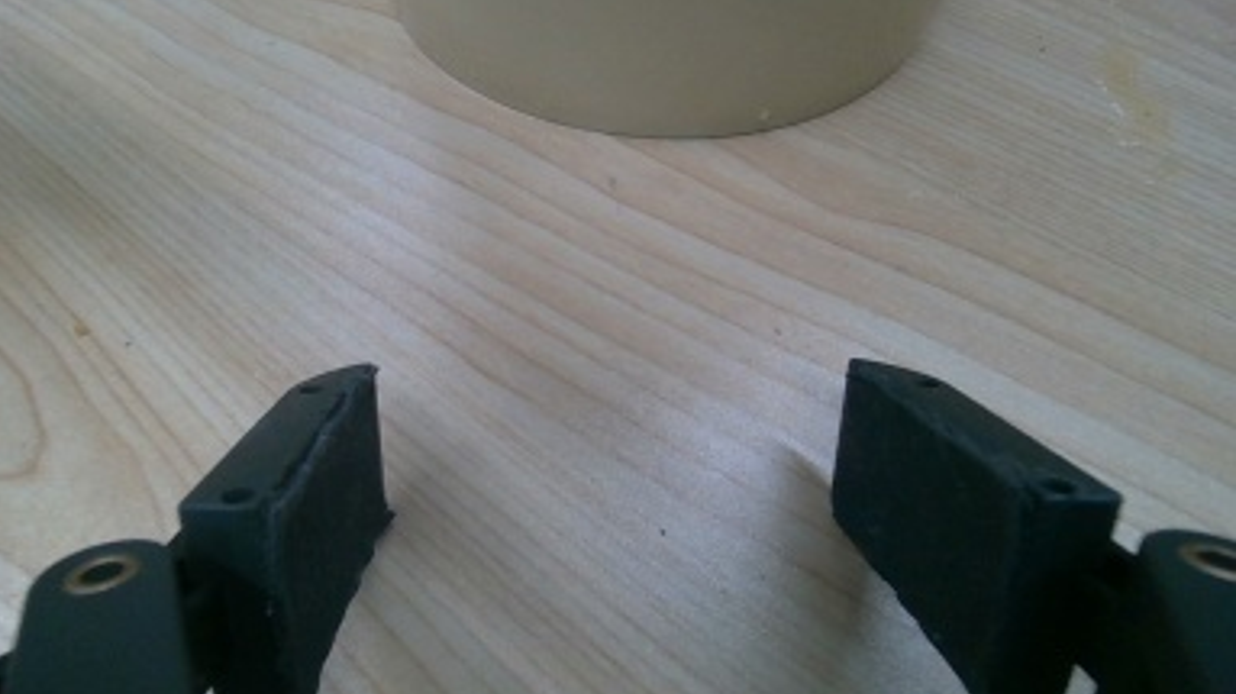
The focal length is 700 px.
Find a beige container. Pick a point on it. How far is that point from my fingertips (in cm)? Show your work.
Where the fingertips would meet: at (606, 398), depth ≈ 11.2 cm
Beige container: at (656, 43), depth ≈ 12.7 cm
Forward = object depth − fingertip depth = 12.7 − 11.2 = 1.5 cm
Right of the fingertips ≈ 1.0 cm
Down from the fingertips ≈ -6.3 cm
Total distance = √(forward² + right² + down²) = √(1.5² + 1.0² + (-6.3)²) = 6.6 cm
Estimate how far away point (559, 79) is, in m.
0.138
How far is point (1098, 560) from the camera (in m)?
0.062
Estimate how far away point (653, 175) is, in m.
0.139
